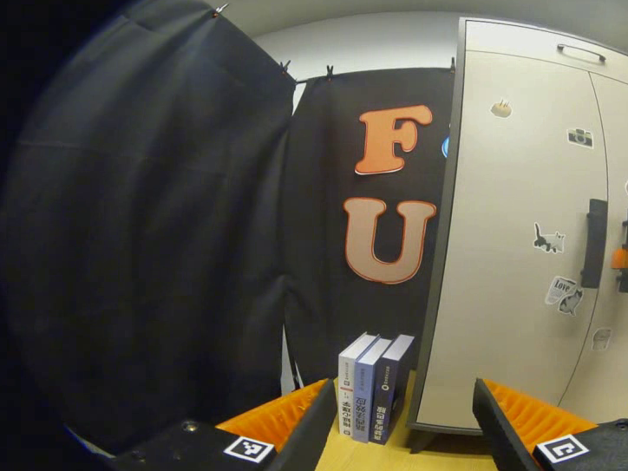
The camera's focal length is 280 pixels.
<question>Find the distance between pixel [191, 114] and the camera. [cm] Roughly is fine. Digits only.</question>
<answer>70</answer>
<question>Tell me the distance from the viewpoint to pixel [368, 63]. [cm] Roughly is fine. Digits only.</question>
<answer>110</answer>
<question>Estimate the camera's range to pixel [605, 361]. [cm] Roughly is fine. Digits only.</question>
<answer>21</answer>
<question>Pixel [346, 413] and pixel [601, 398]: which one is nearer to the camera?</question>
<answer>pixel [601, 398]</answer>
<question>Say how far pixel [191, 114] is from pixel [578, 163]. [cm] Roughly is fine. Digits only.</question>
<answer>93</answer>
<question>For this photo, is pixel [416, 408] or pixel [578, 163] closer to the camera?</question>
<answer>pixel [578, 163]</answer>
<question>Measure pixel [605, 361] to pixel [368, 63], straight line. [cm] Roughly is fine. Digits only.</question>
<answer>150</answer>
